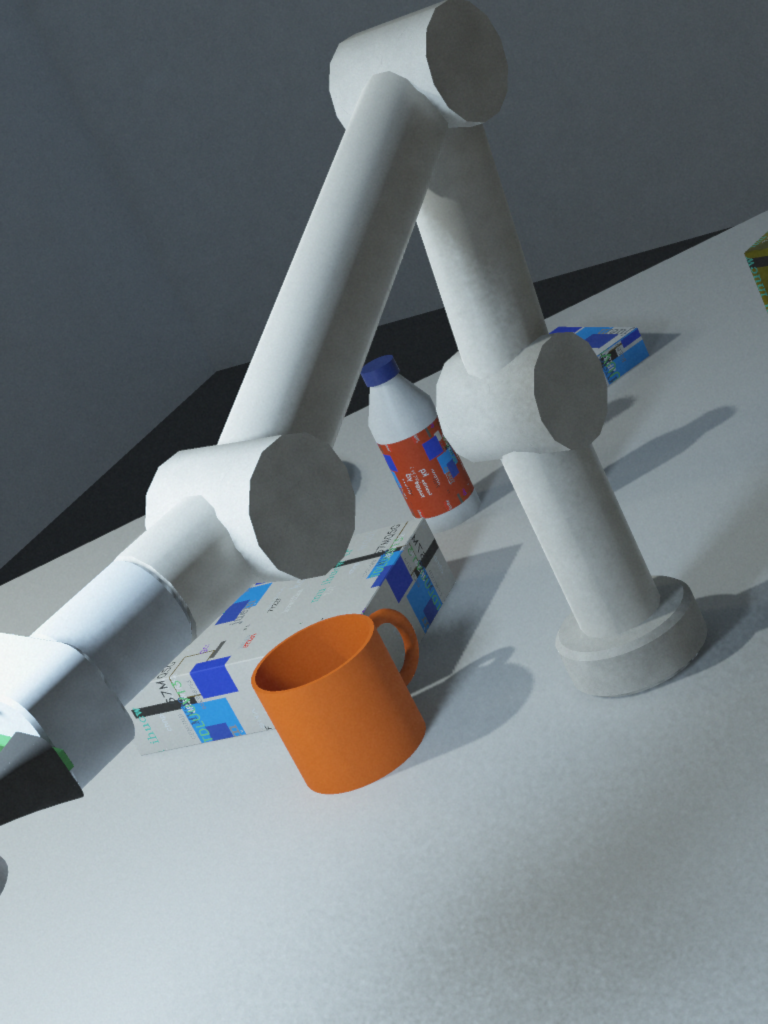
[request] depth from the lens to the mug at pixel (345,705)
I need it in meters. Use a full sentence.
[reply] The distance between the lens and the mug at pixel (345,705) is 1.14 meters.
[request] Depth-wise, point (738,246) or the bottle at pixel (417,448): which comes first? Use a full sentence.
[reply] The nearer to the camera, of point (738,246) and the bottle at pixel (417,448), is the bottle at pixel (417,448).
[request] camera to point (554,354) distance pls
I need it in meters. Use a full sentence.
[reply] Relative to the camera, point (554,354) sits at a depth of 1.05 meters.
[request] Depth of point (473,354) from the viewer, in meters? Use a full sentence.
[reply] The camera sees point (473,354) at a depth of 1.06 meters.
